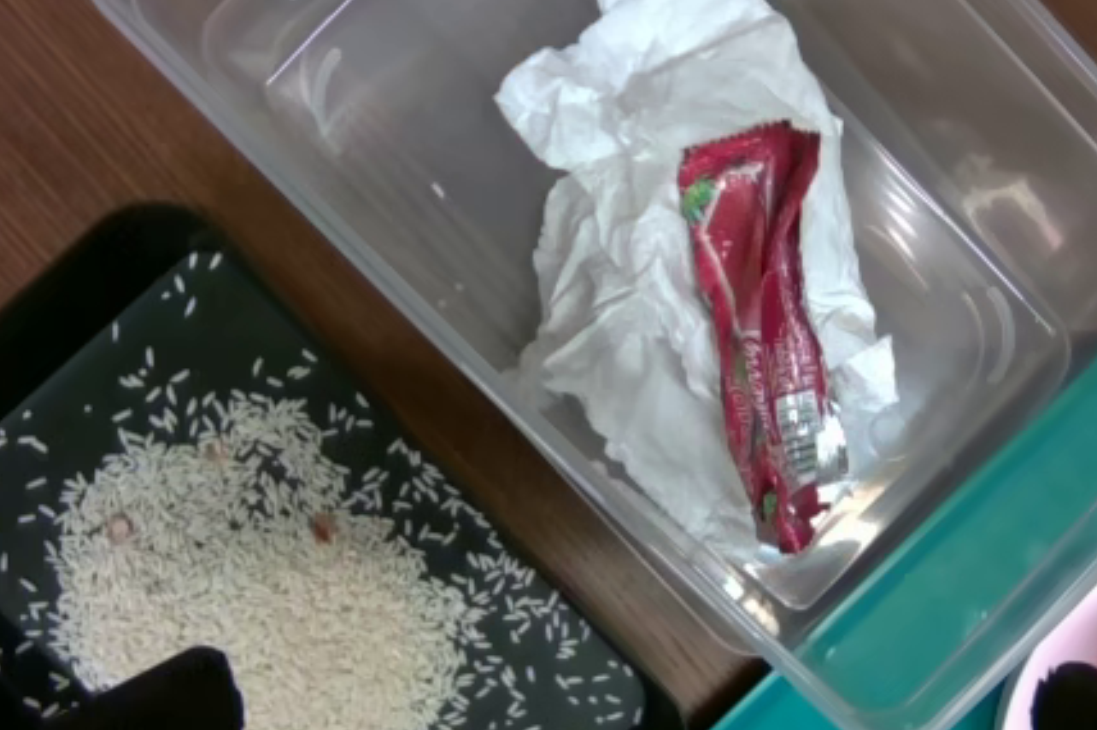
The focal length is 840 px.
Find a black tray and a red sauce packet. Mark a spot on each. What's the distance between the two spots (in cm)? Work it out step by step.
Black tray: pixel (26, 382), depth ≈ 30.1 cm
Red sauce packet: pixel (749, 170), depth ≈ 27.1 cm
Difference in the image plane ≈ 26.8 cm
Depth difference = 30.1 − 27.1 = 3.0 cm
Straight-line distance = √(difference in the image plane² + depth difference²) = √(26.8² + 3.0²) = 27.0 cm
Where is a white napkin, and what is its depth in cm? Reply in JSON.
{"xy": [680, 70], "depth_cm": 29.1}
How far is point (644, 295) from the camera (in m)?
0.269
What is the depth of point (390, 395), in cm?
31.8
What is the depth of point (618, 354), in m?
0.266
